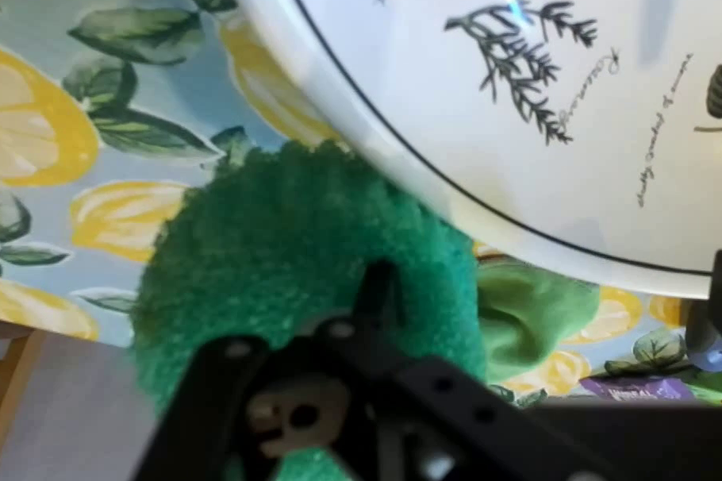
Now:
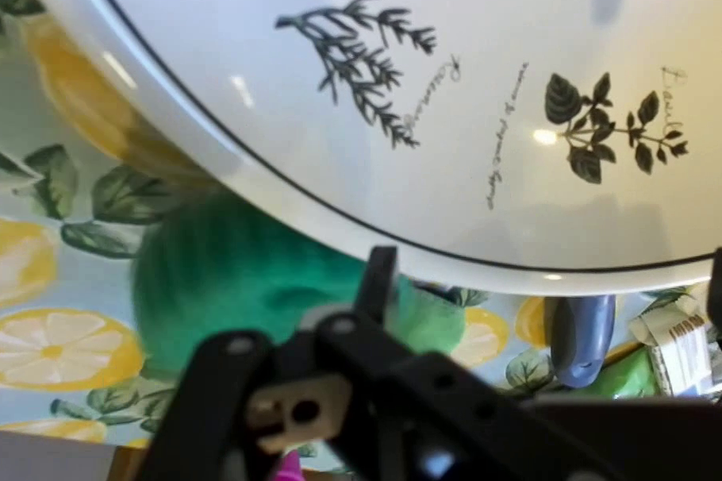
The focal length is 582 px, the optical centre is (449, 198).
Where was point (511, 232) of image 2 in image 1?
[660, 231]
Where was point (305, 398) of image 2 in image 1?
on the gripper
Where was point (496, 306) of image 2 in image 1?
hidden
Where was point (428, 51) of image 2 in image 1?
[587, 44]
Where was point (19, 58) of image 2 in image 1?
[210, 50]
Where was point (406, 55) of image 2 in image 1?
[565, 49]
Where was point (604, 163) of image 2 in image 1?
out of view
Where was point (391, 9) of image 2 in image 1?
[554, 3]
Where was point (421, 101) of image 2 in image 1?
[577, 95]
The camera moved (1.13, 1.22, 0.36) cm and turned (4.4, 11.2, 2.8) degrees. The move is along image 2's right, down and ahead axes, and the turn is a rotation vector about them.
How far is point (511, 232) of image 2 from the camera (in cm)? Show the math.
Match in image 1: (660, 231)
Lens distortion: small
With the camera's turn undone = (660, 231) rotated by (-4.4, -11.2, -2.8) degrees = (542, 266)
Shift in y = 266 - 232 = 34 px
Pixels from centre = 266 - 198 = 68 px
Depth = (focal length * move down - pixels from centre * move ahead) / shift = (582 * 1.22 - 68 * 0.36) / 34 = (710.04 - 24.48) / 34 = 685.56 / 34 = 20.2 cm
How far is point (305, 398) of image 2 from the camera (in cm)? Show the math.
Match in image 1: it moves with the camera, so can't triangulate
Depth by eye: about 11.3 cm
